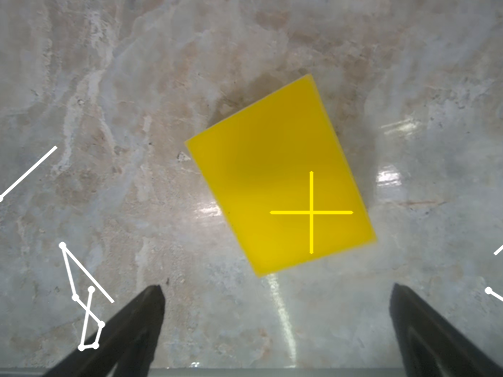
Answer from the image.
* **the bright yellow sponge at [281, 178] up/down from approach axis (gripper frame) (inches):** up by 1.0
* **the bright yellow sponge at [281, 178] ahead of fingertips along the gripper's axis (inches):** 1.7
